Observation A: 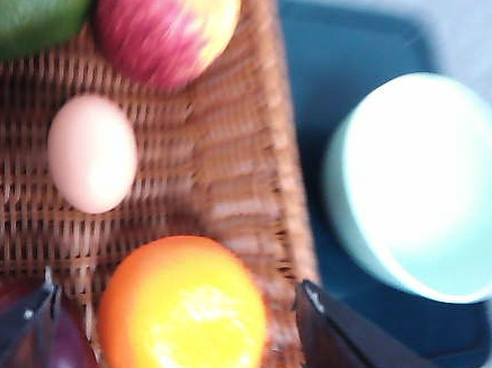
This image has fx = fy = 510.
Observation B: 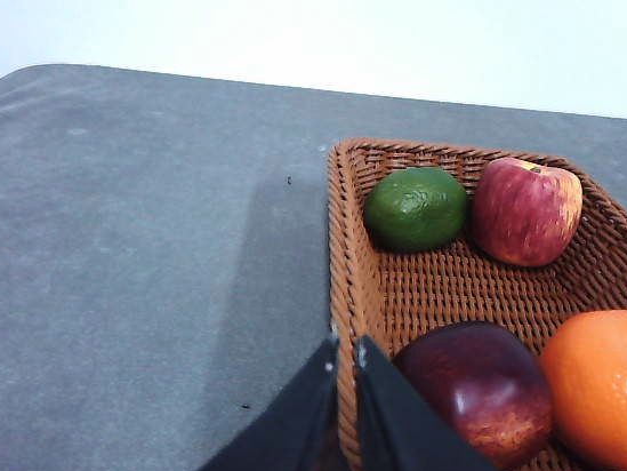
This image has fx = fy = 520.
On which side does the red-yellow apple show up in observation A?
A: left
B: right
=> A
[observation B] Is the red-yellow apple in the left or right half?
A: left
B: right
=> B
